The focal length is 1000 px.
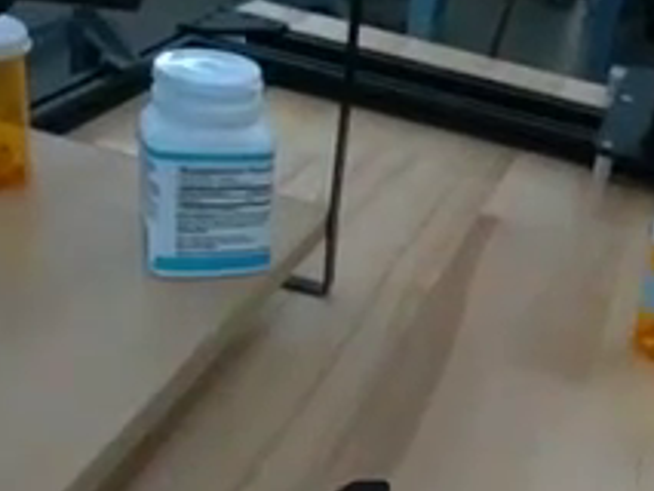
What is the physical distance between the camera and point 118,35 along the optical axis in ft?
2.429

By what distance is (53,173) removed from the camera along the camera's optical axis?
50.6 centimetres

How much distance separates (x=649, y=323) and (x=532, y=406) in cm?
8.8

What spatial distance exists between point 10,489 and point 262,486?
0.327 ft

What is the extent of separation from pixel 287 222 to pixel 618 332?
0.178 metres

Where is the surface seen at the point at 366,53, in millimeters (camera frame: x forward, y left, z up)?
(794, -34, 145)

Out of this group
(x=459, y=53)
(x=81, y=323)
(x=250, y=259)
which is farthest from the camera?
(x=459, y=53)

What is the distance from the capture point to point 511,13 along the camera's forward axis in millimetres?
3182

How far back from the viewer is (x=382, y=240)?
1.885 ft

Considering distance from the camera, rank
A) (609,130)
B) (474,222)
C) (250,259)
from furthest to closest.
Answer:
(609,130), (474,222), (250,259)

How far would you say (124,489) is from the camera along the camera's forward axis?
1.267 ft

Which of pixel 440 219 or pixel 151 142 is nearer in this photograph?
pixel 151 142

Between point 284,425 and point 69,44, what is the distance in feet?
1.326

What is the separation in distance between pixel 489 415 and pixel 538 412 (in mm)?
24

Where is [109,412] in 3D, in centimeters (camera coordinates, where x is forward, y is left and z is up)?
(35.3, 7.0, -5.7)

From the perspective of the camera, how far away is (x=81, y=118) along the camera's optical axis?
0.670 meters

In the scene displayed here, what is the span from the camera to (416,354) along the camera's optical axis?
476 mm

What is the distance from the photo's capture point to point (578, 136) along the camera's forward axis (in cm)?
69.7

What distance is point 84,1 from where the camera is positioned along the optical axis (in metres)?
0.310

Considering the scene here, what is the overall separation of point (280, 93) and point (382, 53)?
0.094 metres

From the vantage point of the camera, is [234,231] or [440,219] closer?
[234,231]

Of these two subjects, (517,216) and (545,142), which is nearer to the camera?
(517,216)

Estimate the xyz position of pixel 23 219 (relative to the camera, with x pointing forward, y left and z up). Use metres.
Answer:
(0.464, 0.123, 0.009)
